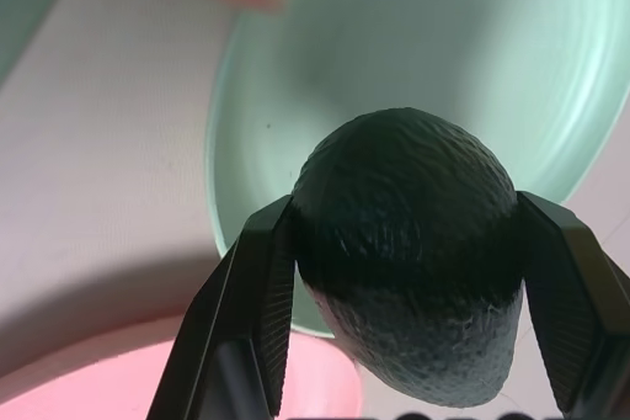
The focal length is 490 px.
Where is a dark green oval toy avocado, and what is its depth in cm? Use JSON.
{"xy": [405, 202], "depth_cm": 9.9}
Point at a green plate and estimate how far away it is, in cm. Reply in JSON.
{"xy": [490, 8], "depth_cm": 17.8}
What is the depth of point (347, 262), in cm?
10.3
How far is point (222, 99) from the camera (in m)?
0.148
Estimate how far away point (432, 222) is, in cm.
9.8
